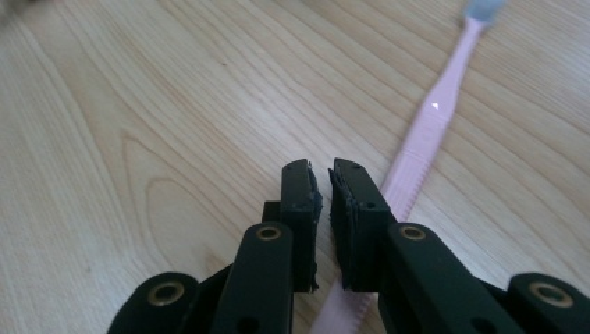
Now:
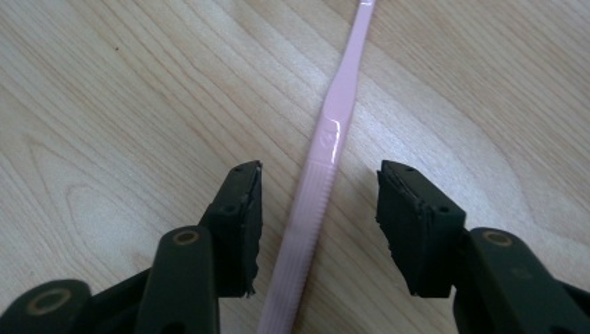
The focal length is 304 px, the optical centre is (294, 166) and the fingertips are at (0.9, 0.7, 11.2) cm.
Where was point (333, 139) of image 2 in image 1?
[431, 136]
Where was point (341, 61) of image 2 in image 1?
[439, 79]
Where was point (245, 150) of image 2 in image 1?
[341, 151]
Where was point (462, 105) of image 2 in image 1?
[573, 120]
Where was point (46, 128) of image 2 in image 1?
[144, 126]
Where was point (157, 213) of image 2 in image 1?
[241, 211]
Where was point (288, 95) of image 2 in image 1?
[386, 105]
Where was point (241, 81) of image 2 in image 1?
[340, 93]
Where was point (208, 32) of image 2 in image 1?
[310, 55]
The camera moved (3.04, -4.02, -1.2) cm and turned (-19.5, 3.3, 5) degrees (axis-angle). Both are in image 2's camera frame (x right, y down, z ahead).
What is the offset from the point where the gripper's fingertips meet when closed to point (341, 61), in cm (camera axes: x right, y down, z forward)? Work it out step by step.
Match in image 1: (439, 79)
Lens distortion: small
Corrected for the turn = (439, 79) rotated by (19.5, -3.3, -5) degrees = (428, -61)
Disparity in y = -61 - 61 = -122 px
Pixels from centre = -61 - 166 = -227 px
Depth = (focal length × move down - pixels from centre × move ahead) / disparity = (304 × (-4.02) - (-227) × (-1.2)) / (-122) = (-1222.08 - 272.4) / (-122) = -1494.48 / (-122) = 12.2 cm
Right of the camera = (x - centre x) × depth / focal length = (341 - 294) × 12.2 / 304 = 1.9 cm
Down from the camera = (y - centre y) × depth / focal length = (61 - 166) × 12.2 / 304 = -4.2 cm
Offset = (right, down, depth) - fingertips = (1.9, -4.2, 12.2) - (0.9, 0.7, 11.2) = (1.0, -4.9, 1.0) cm
Between the fingers? no
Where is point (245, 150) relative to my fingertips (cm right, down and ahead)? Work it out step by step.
Match in image 1: (341, 151)
Lens distortion: small
Corrected for the turn = (341, 151) rotated by (19.5, -3.3, -5) degrees = (320, 38)
Disparity in y = 38 - 150 = -112 px
Pixels from centre = 38 - 166 = -128 px
Depth = (focal length × move down - pixels from centre × move ahead) / disparity = (304 × (-4.02) - (-128) × (-1.2)) / (-112) = (-1222.08 - 153.6) / (-112) = -1375.68 / (-112) = 12.3 cm
Right of the camera = (x - centre x) × depth / focal length = (245 - 294) × 12.3 / 304 = -2.0 cm
Down from the camera = (y - centre y) × depth / focal length = (150 - 166) × 12.3 / 304 = -0.6 cm
Offset = (right, down, depth) - fingertips = (-2.0, -0.6, 12.3) - (0.9, 0.7, 11.2) = (-2.9, -1.3, 1.1) cm
Between the fingers? maybe
